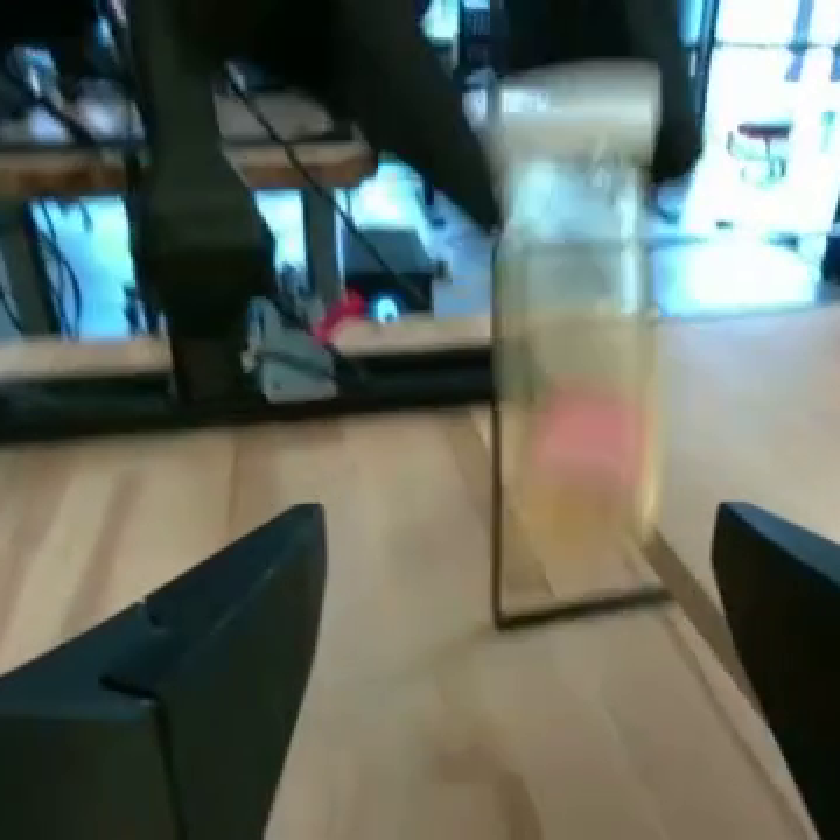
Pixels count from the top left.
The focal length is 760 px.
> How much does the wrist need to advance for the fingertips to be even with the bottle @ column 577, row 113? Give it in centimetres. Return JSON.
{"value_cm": 1.0}
